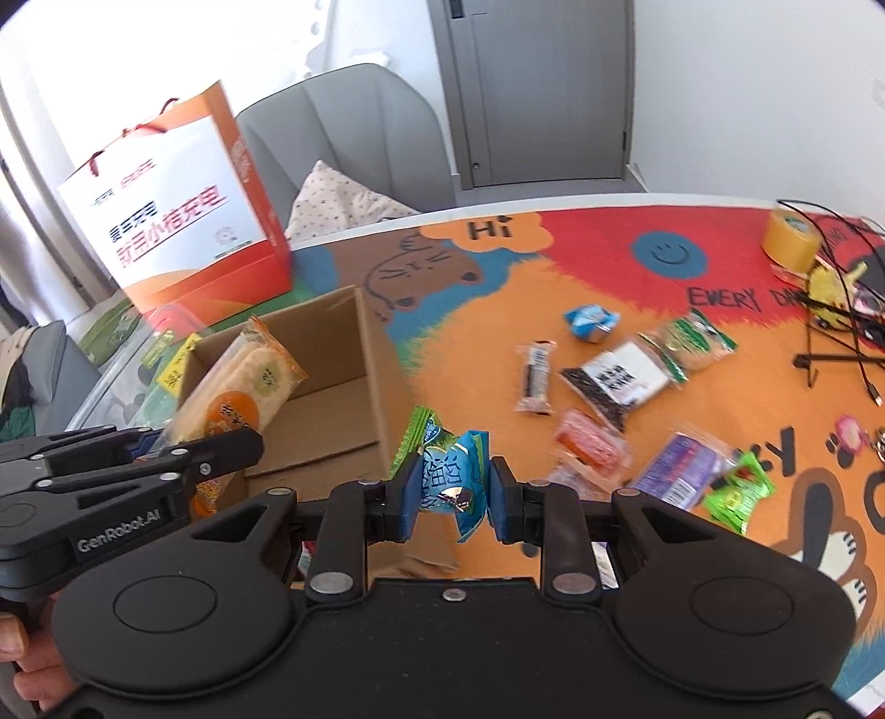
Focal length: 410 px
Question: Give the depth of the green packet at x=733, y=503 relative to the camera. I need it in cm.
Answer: Its depth is about 22.5 cm.

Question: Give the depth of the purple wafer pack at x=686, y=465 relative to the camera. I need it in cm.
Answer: Its depth is about 24.3 cm.

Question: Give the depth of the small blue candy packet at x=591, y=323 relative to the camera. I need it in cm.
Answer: Its depth is about 32.6 cm.

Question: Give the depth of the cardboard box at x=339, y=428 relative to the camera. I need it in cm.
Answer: Its depth is about 33.3 cm.

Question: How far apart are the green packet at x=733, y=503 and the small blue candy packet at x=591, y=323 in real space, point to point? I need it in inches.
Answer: roughly 7.2 in

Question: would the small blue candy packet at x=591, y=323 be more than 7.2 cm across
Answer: no

